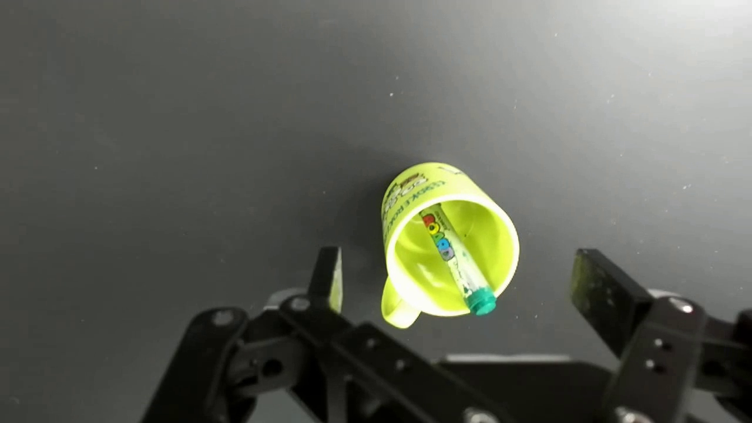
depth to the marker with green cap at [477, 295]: 27 cm
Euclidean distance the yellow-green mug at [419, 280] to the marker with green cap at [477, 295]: 5 cm
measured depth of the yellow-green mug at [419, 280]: 31 cm
